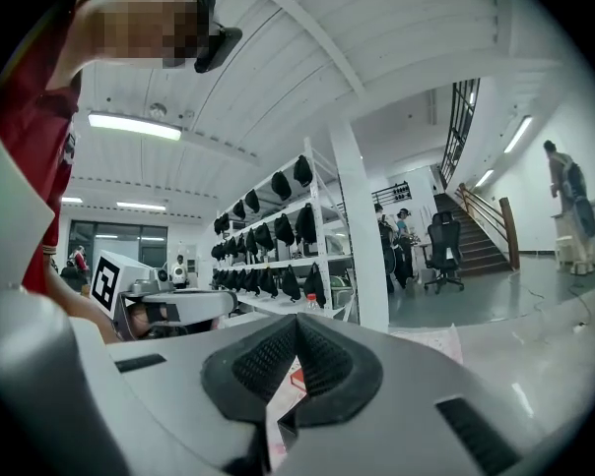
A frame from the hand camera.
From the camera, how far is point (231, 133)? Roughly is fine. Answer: roughly 1.9m
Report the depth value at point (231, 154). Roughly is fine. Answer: roughly 2.2m
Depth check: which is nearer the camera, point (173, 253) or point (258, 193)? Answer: point (258, 193)
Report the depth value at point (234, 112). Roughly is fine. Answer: roughly 1.5m
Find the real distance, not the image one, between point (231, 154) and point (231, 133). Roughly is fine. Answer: roughly 0.4m
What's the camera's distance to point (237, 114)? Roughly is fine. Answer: roughly 1.6m
